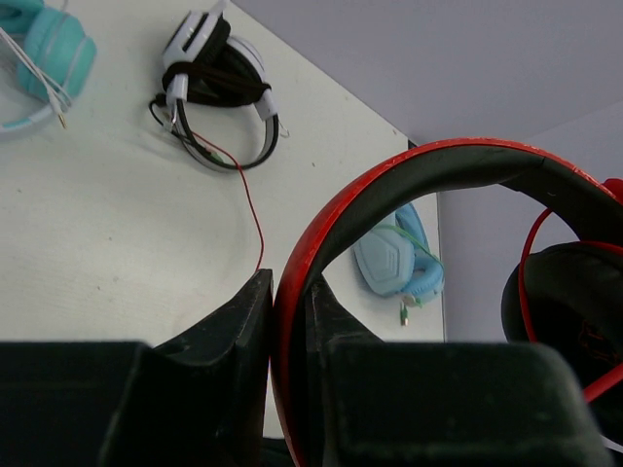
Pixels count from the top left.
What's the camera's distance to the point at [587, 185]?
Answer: The depth is 14.9 centimetres.
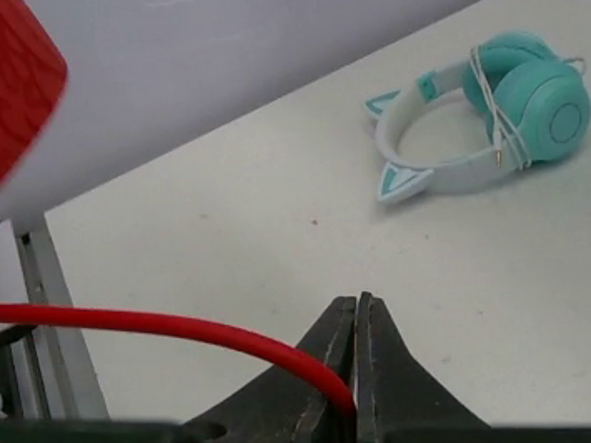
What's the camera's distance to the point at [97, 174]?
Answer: The depth is 76.4 centimetres.
